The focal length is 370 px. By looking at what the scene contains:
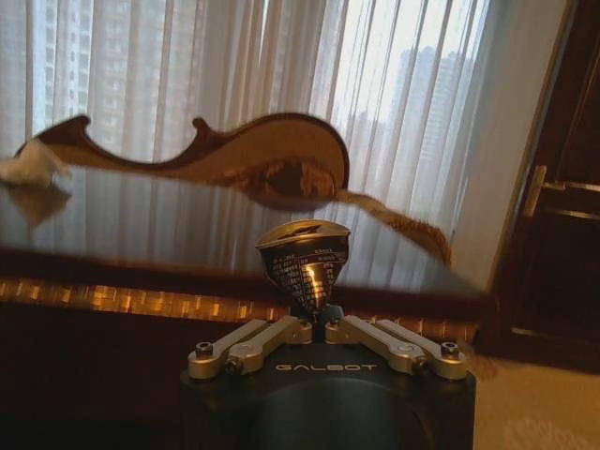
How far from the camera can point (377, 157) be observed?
8.278ft

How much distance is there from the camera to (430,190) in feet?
8.600

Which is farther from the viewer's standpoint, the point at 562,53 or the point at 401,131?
the point at 401,131

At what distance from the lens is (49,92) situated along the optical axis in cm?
218.1

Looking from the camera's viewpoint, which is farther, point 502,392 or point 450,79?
point 450,79

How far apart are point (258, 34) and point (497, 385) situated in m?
2.324

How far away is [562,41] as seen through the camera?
1.536 meters

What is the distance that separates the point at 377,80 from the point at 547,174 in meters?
1.231

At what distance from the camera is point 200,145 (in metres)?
1.829

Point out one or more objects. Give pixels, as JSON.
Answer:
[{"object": "can", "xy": [302, 258]}]

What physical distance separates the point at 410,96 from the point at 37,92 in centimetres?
233.2

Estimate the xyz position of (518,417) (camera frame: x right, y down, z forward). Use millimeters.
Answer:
(885, 761, 1444)

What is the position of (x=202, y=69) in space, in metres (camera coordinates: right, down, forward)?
(-0.583, -0.979, 2.268)

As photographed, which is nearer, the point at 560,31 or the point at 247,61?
the point at 560,31

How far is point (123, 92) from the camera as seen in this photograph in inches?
87.94

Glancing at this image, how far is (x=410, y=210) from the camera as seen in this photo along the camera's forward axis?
2617mm

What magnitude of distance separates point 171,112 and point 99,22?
62.9 centimetres

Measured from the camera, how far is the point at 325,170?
1.680 m
